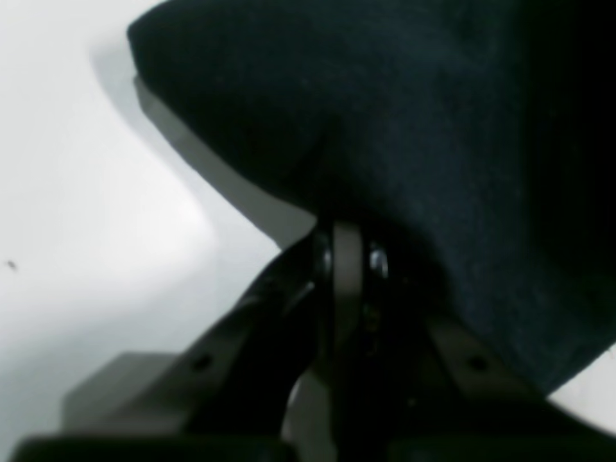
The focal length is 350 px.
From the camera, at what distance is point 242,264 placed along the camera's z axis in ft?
0.371

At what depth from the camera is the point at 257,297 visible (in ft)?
0.265

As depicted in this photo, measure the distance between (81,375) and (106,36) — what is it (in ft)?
0.314

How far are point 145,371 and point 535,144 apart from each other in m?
0.160

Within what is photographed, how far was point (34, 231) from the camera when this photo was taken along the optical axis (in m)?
0.100

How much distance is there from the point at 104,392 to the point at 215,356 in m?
0.060

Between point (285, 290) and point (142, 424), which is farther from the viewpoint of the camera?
point (285, 290)

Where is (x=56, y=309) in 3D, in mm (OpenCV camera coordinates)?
(-68, 22, 101)

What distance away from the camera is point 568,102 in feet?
0.438

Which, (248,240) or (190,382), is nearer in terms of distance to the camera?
(190,382)

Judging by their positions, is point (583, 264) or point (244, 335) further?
point (583, 264)

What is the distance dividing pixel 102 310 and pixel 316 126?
80 mm

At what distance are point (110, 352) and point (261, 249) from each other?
5.1 cm

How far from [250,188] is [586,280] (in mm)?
140

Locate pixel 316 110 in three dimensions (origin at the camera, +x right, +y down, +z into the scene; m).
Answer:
(0.003, -0.034, 0.100)

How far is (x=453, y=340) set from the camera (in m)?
0.066

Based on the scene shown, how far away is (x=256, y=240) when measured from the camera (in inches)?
4.47

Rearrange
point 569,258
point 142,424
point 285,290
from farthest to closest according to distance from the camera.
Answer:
point 569,258, point 285,290, point 142,424

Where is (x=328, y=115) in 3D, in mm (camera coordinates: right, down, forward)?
(6, -33, 100)

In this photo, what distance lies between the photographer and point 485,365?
59 mm

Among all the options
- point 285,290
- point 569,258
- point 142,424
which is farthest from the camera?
point 569,258

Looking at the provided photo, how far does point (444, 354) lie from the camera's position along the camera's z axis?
6.2cm

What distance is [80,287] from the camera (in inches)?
4.06
